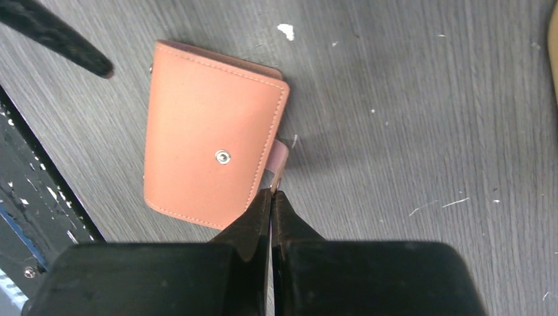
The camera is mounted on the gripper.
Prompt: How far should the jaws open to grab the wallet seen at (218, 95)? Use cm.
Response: 8.0 centimetres

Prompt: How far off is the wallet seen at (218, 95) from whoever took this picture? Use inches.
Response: 6.1 inches

